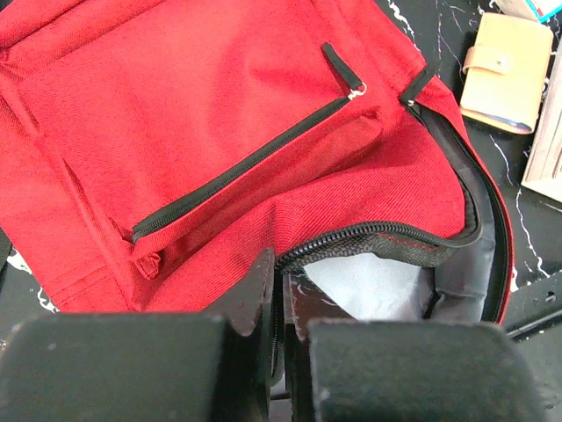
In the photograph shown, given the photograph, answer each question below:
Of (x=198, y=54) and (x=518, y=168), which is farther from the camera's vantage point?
(x=518, y=168)

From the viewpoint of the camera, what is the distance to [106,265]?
0.250 meters

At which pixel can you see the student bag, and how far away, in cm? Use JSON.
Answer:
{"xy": [176, 131], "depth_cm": 24.5}

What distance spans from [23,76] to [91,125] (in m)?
0.071

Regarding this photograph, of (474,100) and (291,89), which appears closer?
(291,89)

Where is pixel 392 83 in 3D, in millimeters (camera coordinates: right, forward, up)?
(91, 284, 109)

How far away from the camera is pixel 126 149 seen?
0.241 metres

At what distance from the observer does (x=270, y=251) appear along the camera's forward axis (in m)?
0.142

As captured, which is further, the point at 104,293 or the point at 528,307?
the point at 528,307

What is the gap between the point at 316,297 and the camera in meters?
0.092

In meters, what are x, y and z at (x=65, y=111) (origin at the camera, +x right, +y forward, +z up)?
(-0.154, 0.241, 0.073)

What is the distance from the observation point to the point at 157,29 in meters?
0.250

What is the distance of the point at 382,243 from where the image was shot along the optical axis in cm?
14.5

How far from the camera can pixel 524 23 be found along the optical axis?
335 mm

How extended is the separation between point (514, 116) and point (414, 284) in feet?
0.636

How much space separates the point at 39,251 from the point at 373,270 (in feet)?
0.835

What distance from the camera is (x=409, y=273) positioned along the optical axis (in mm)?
281

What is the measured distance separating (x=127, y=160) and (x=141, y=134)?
0.021 metres
